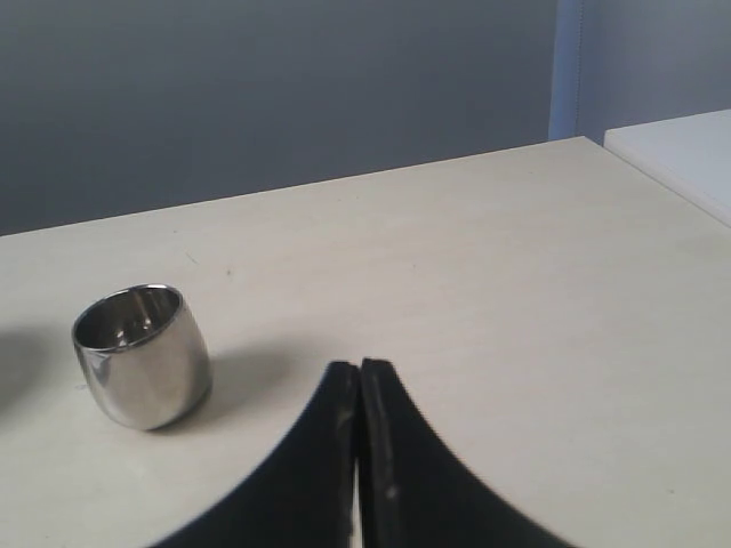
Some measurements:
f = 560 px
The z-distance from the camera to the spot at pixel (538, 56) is 92.1 centimeters.
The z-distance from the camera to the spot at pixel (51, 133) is 87.7 centimeters.
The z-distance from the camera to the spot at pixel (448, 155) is 98.7 centimeters.
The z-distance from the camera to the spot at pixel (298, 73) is 88.0 centimeters.
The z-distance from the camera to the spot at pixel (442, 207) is 58.5 centimeters.
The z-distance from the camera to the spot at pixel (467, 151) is 98.7 centimeters.
